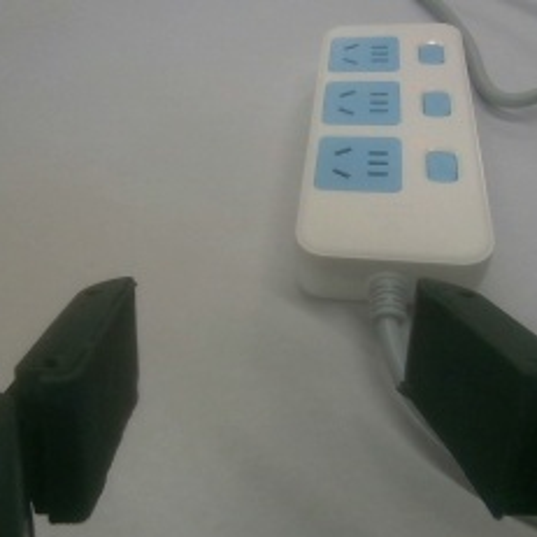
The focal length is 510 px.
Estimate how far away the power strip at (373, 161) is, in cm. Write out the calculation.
Actual span ≈ 6.9 cm
Edges: (305, 161), (480, 161)
Span in the image = 480 - 305 = 175 px
Distance = focal length × actual span / span in the image = 510 × 6.9 / 175 = 20.1 cm
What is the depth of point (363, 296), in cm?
19.4
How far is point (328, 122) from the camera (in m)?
0.226
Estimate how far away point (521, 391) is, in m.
0.069
